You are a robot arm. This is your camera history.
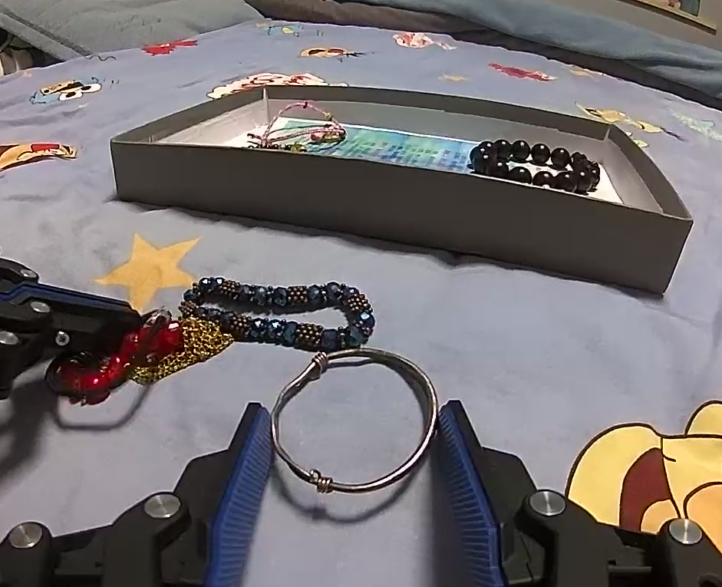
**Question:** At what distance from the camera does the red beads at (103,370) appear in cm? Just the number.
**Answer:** 14.5

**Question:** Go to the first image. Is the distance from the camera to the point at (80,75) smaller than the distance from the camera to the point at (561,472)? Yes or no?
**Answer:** No.

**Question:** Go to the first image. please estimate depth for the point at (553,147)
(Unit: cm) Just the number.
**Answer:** 33.0

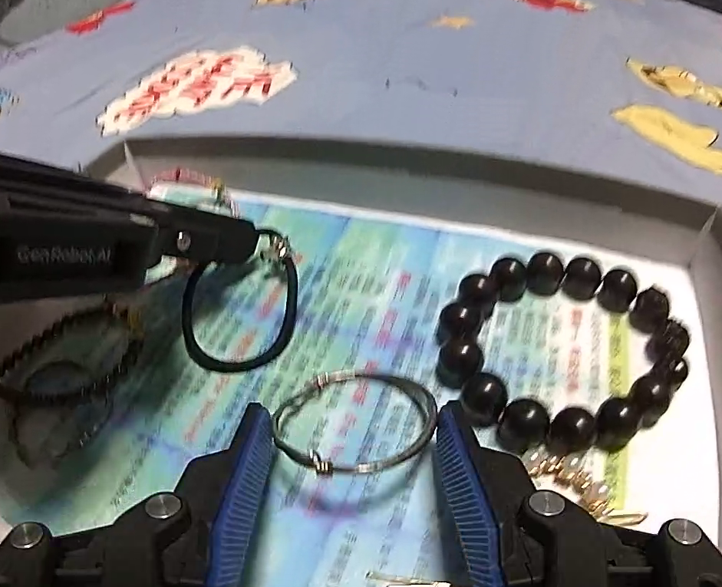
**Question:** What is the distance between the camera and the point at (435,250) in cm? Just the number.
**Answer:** 18.9

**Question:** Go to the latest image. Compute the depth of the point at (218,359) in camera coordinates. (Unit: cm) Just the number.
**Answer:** 16.0

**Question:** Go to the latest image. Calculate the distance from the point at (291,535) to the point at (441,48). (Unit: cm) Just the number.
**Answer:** 37.9

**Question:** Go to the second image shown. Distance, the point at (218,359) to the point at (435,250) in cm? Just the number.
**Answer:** 9.4

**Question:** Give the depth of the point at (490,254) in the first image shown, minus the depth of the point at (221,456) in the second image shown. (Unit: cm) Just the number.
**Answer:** 10.3

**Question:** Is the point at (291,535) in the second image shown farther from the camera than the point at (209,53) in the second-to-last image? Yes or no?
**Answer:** No.

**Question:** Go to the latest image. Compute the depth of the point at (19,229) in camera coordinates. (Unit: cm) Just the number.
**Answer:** 6.9

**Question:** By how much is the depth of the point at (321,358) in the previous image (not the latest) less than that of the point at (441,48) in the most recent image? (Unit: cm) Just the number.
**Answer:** 21.4

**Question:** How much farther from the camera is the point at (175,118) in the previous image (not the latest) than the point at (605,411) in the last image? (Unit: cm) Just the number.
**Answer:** 16.6

